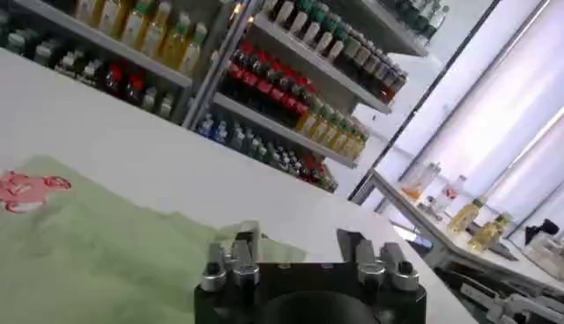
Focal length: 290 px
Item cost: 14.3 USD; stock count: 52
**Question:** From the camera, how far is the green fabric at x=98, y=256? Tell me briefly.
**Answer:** Roughly 9.3 inches.

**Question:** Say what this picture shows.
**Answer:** A robot gripper is held over a white table with a green cloth on it, with shelves of bottled drinks in the background.

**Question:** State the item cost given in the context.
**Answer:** The item cost is 14.3 USD.

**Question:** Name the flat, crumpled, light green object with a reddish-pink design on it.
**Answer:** It is a piece of cloth.

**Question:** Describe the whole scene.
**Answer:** A white tabletop fills the lower left, with a green cloth spread over part of it and a black and metallic gripper at the bottom edge. Behind it are shelves lined with rows of bottles in different colours. On the right, a few more bottles stand on another surface near bright, pale vertical panels.

